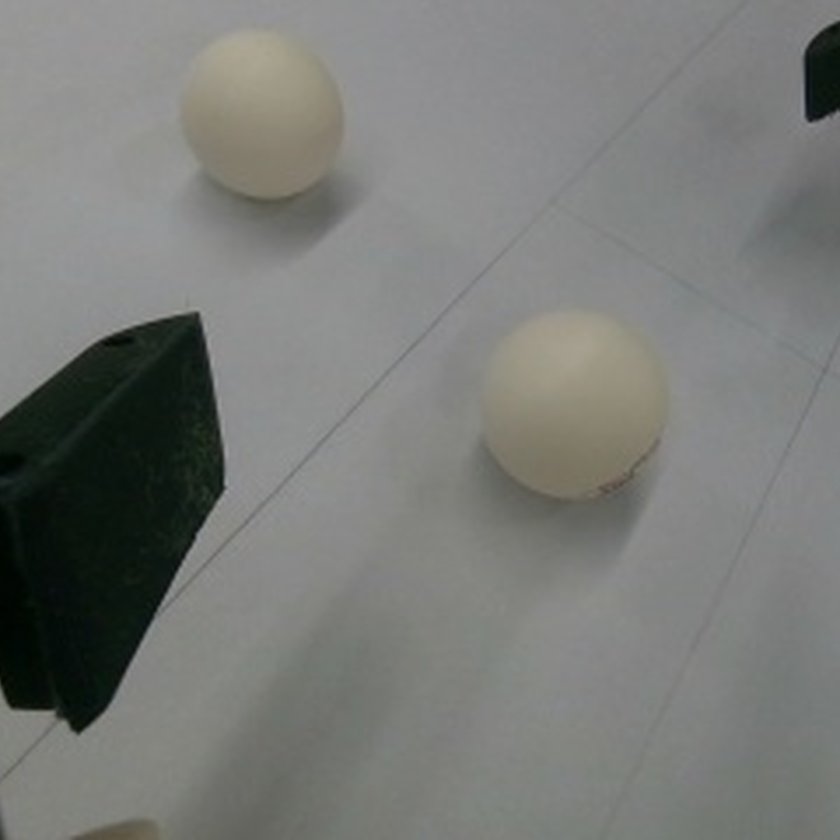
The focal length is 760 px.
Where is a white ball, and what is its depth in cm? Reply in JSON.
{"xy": [260, 99], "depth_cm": 17.6}
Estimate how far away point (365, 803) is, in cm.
13.4
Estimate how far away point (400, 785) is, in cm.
13.6
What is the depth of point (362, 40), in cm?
25.2
